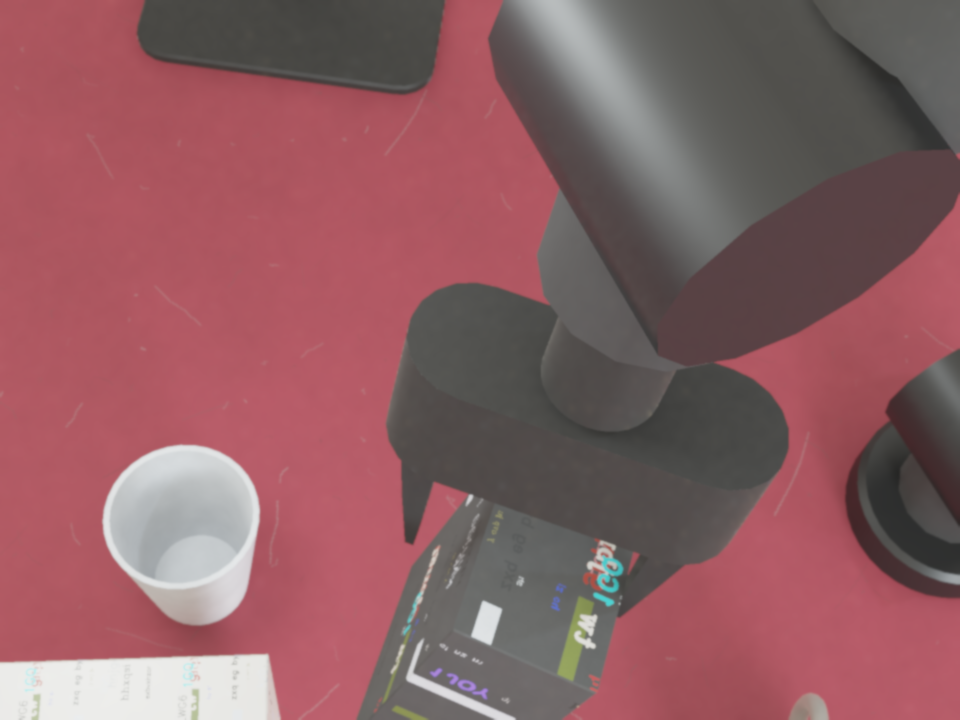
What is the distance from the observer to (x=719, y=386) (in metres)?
0.514

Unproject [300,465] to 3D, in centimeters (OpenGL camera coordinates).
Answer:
(-11.4, -6.7, -93.4)

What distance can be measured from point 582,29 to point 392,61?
2.363 feet

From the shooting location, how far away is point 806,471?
95.8cm

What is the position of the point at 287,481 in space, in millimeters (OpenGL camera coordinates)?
(-122, -77, -928)

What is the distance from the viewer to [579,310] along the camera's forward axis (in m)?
0.430

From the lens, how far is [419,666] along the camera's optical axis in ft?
1.989

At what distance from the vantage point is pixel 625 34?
1.199 ft

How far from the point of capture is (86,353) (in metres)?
0.959

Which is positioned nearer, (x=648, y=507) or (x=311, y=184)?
(x=648, y=507)

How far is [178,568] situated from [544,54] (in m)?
0.584

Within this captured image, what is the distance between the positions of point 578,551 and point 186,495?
0.330 meters

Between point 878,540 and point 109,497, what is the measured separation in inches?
18.24

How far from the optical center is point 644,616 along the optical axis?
90.5 cm

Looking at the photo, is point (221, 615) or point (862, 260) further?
point (221, 615)

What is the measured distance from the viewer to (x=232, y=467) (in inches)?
32.18

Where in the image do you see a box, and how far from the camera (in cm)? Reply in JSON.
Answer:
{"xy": [499, 621], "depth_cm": 58.0}
